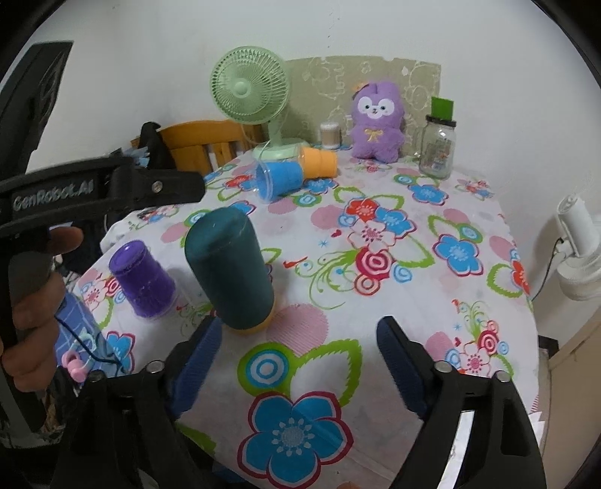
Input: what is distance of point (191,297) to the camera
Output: About 25.9 centimetres
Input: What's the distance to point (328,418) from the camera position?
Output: About 15.0 centimetres
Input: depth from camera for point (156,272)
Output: About 22.9 centimetres
